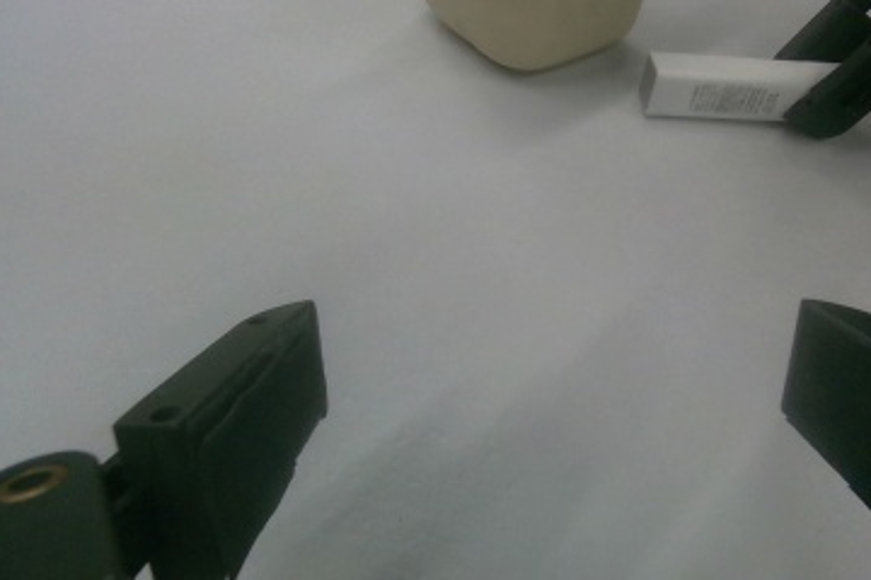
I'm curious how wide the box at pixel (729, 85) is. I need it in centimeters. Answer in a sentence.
To grasp the box at pixel (729, 85), the gripper must open about 2.4cm.

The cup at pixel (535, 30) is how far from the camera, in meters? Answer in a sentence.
From the lens, the cup at pixel (535, 30) is about 0.203m away.

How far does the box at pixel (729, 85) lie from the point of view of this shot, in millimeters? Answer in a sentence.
The camera sees the box at pixel (729, 85) at a depth of 207mm.

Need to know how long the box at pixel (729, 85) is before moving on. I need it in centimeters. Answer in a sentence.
A ruler laid along the box at pixel (729, 85) would read about 6.5cm.

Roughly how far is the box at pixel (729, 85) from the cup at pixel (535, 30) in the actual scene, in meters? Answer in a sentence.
The direct distance between the box at pixel (729, 85) and the cup at pixel (535, 30) works out to 0.080m.

